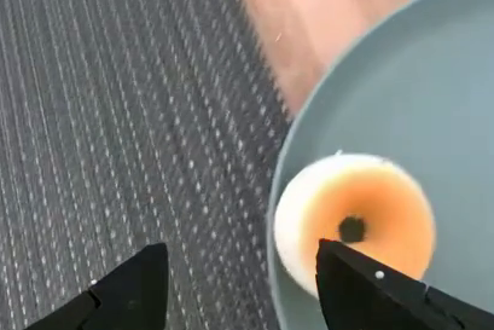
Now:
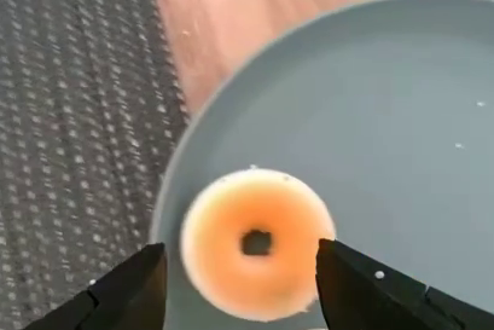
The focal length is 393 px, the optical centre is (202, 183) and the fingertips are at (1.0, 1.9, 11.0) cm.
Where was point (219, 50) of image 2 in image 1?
[313, 48]
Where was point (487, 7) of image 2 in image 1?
out of view
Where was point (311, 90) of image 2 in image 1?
[413, 74]
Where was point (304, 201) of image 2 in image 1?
[403, 186]
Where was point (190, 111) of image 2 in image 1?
[290, 110]
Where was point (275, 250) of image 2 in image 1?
[377, 237]
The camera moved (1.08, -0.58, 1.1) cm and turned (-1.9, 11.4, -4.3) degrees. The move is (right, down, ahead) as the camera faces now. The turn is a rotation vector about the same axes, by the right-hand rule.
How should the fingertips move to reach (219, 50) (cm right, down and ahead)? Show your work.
Same point in image 1: (313, 48)
Lens distortion: small
With the camera's turn undone = (313, 48) rotated by (1.9, -11.4, 4.3) degrees = (243, 44)
Disparity in x = 243 − 219 = 24 px
Pixels from centre = 243 − 202 = 41 px
Depth = (focal length × move right − pixels from centre × move ahead) / disparity = (393 × 1.08 − 41 × 1.1) / 24 = (424.44 − 45.1) / 24 = 379.34 / 24 = 15.8 cm
Right of the camera = (x − centre x) × depth / focal length = (219 − 202) × 15.8 / 393 = 0.7 cm
Down from the camera = (y − centre y) × depth / focal length = (50 − 183) × 15.8 / 393 = -5.3 cm
From the fingertips = (right, down, depth) − fingertips = (0.7, -5.3, 15.8) − (1.0, 1.9, 11.0) = (-0.3, -7.2, 4.8) cm
Is that point where the fingertips would close? no
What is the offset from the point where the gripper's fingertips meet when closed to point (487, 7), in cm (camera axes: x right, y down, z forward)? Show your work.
Same point in image 1: out of view, so can't triangulate
Depth by eye ≈ 14.2 cm
Right of the camera ≈ 10.5 cm
Down from the camera ≈ -6.4 cm
From the fingertips = (right, down, depth) − fingertips = (10.5, -6.4, 14.2) − (1.0, 1.9, 11.0) = (9.5, -8.3, 3.2) cm
Is that point where the fingertips would close? no
